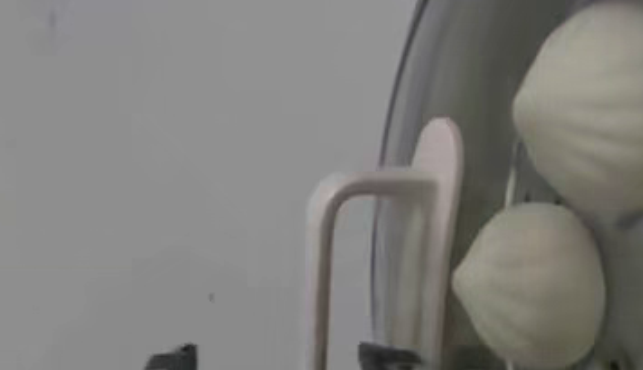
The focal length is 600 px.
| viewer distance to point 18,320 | 47.3 cm |
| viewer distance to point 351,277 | 51.2 cm |
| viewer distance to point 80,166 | 47.6 cm |
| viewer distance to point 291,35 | 49.7 cm |
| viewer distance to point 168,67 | 48.3 cm |
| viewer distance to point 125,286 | 48.3 cm |
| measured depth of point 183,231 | 48.9 cm |
